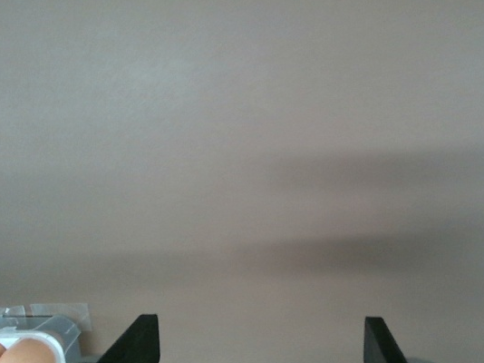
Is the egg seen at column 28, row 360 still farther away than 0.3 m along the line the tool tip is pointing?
no
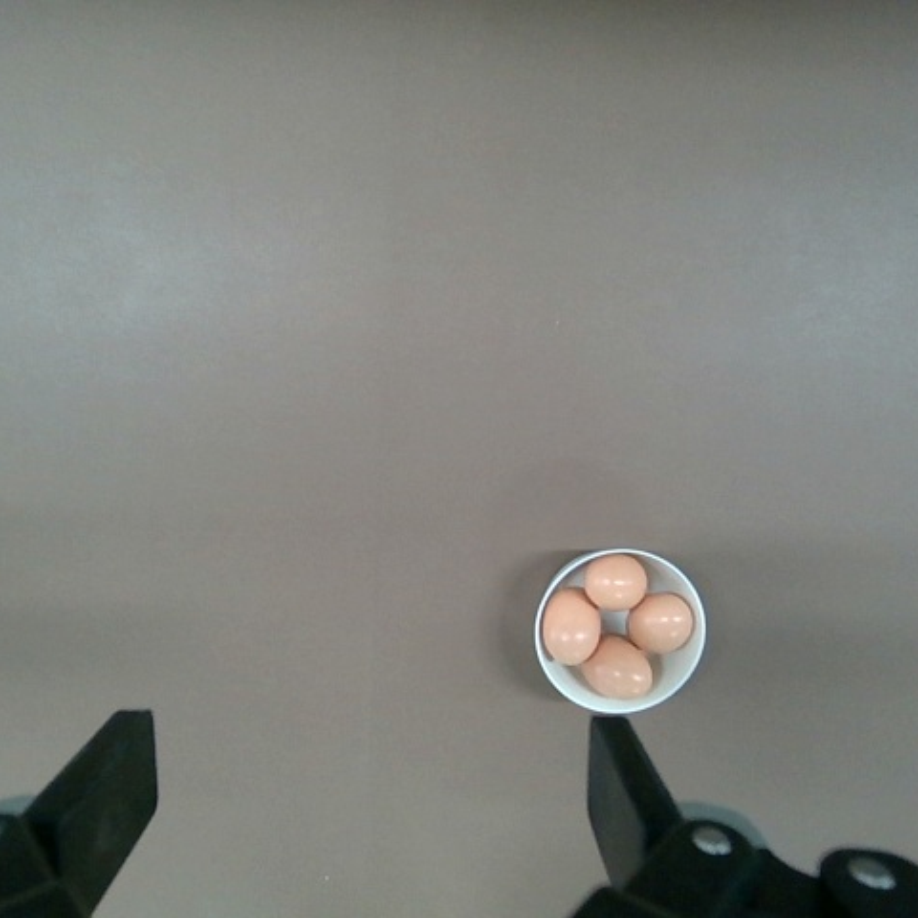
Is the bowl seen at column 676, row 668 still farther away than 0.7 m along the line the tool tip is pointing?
no
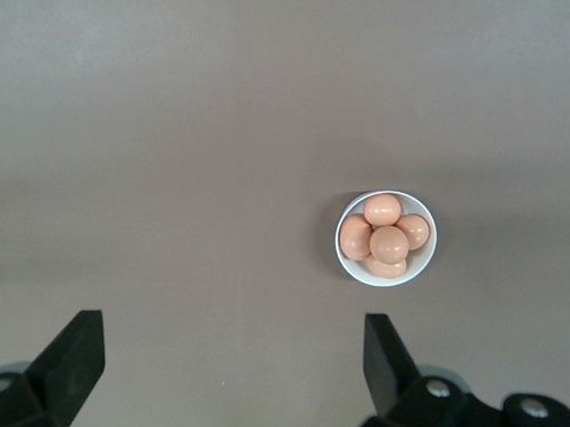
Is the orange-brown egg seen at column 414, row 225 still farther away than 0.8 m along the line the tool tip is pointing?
no
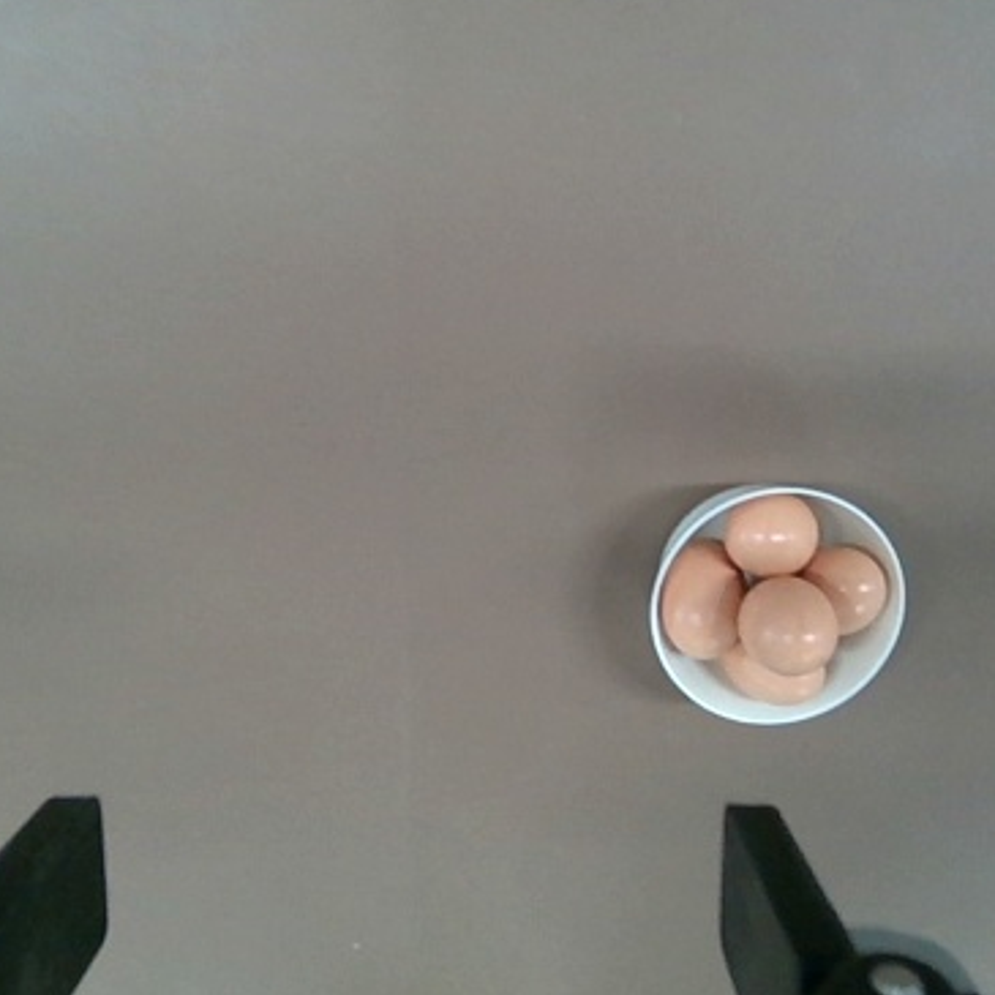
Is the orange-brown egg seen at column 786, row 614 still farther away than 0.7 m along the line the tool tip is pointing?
no
